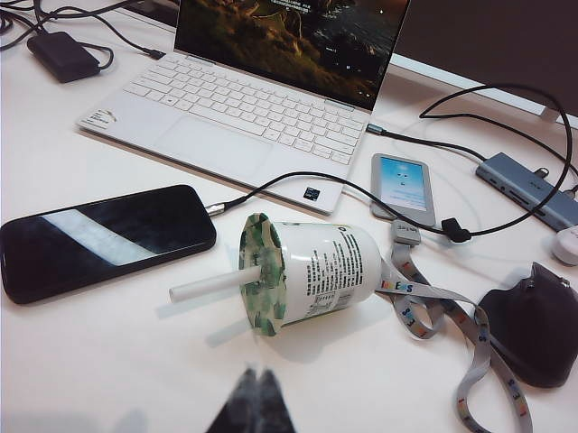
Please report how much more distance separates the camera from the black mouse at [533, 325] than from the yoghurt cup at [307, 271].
1.8 inches.
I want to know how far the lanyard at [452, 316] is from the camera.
14.0 inches.
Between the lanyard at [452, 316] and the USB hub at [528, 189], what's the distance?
8.5 inches.
